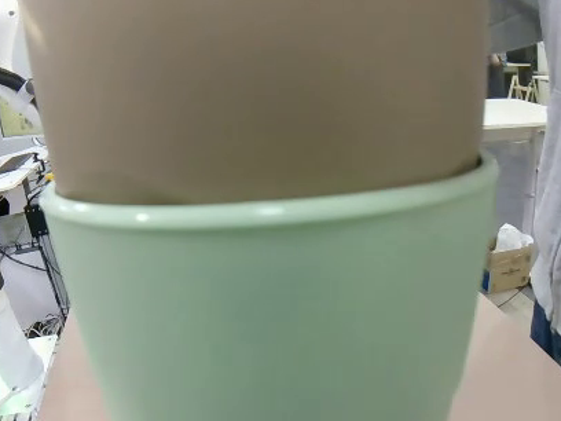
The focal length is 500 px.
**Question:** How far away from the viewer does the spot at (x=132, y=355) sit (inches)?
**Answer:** Around 2.4 in.

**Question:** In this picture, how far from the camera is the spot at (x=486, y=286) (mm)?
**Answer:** Around 2281 mm.

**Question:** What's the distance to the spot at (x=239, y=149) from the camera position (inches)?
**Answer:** Around 2.0 in.

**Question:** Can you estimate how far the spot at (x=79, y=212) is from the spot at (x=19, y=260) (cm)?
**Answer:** Around 253.9 cm.

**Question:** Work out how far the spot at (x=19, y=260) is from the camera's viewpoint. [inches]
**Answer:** Around 88.1 in.

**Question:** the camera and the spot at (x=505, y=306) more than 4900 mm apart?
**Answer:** No.

